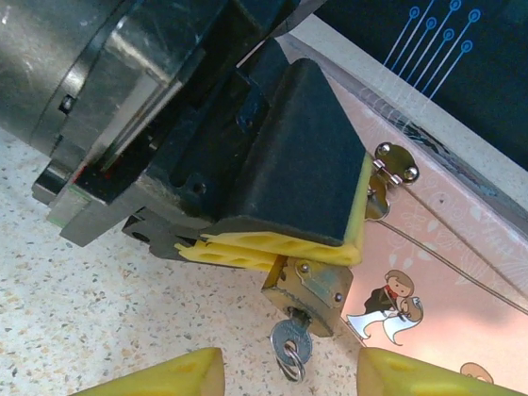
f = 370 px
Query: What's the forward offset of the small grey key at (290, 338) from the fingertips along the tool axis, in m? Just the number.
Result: 0.023
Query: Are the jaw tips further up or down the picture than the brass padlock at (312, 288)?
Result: down
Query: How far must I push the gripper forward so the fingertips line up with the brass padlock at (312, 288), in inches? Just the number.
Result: 1.3
